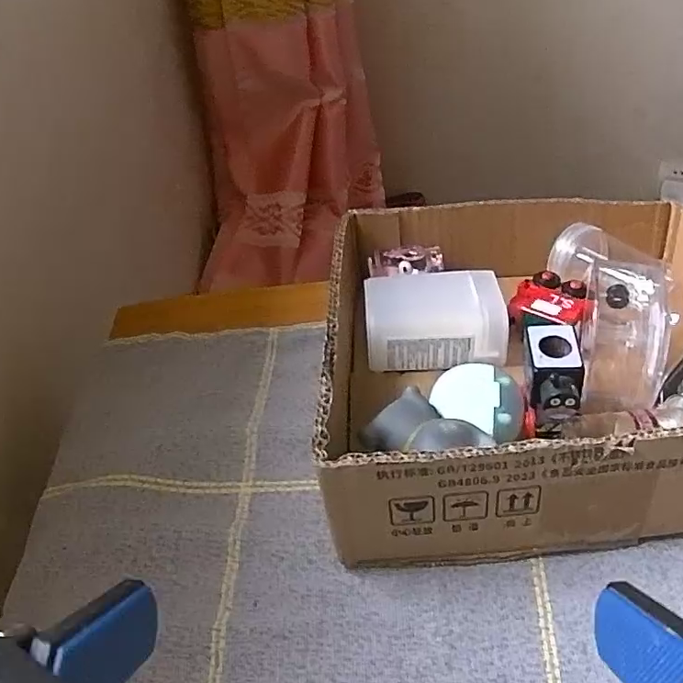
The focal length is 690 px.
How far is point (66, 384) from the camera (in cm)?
53.7
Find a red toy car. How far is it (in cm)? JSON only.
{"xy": [554, 295], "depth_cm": 42.1}
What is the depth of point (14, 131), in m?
0.436
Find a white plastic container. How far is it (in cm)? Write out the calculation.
Position in the image: (431, 319)
Edge pixels: (364, 325), (506, 316)
Apparent size = √((506 - 364)² + (325 - 316)²) = 142 px
Real size ≈ 8.2 cm
Distance = focal length × real size / apparent size = 690 × 8.2 / 142 = 39.8 cm
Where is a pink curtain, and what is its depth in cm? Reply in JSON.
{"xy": [274, 83], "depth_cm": 83.9}
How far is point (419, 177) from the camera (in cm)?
126.8
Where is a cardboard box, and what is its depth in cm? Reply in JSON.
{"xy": [567, 516], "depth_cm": 31.0}
